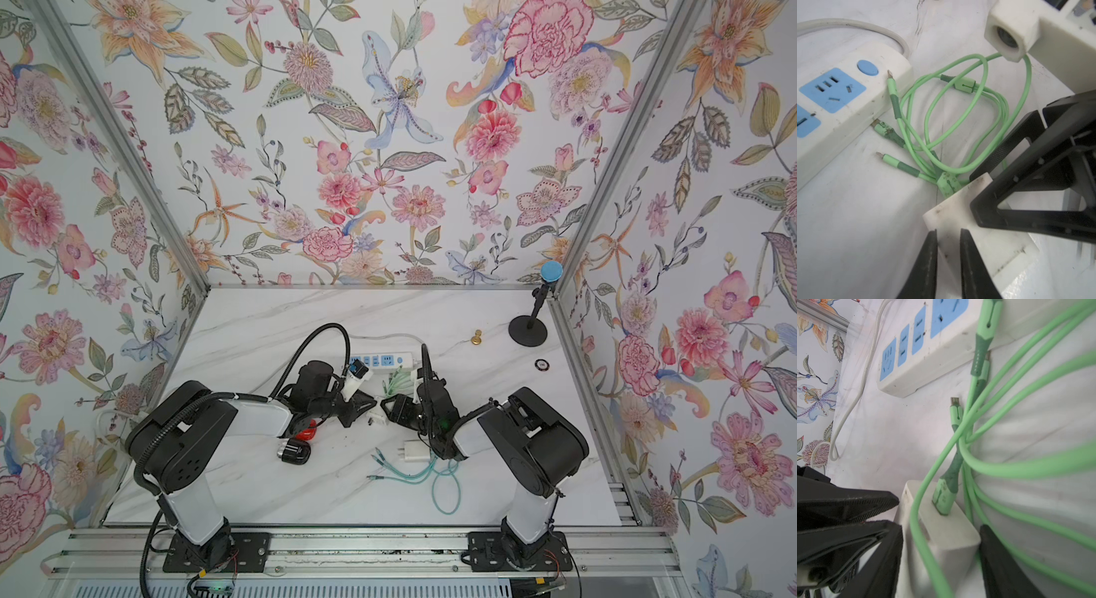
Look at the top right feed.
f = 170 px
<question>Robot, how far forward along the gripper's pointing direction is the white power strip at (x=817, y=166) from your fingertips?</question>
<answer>Approximately 3.9 cm.</answer>
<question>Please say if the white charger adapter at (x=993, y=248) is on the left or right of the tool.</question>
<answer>Right.</answer>
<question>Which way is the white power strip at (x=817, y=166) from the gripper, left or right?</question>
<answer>Left.</answer>
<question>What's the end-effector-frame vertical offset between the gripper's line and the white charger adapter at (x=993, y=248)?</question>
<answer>0.5 cm down.</answer>
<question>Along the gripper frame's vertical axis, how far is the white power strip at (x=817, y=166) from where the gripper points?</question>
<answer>2.2 cm up.</answer>
